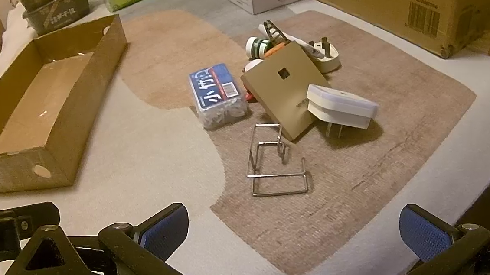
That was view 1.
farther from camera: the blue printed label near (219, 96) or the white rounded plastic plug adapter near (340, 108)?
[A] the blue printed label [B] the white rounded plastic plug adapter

[A] the blue printed label

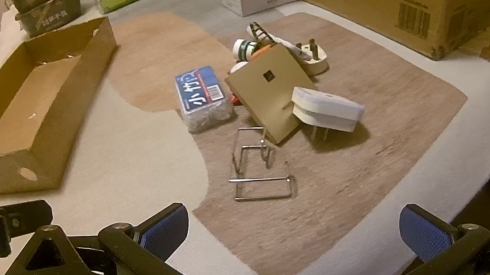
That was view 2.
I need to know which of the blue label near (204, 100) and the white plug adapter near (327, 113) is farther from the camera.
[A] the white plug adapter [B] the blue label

[B] the blue label

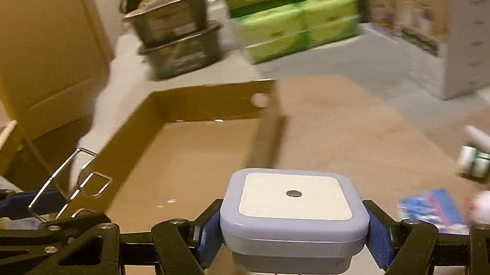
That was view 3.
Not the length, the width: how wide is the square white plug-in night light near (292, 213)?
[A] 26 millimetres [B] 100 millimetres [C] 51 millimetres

[C] 51 millimetres

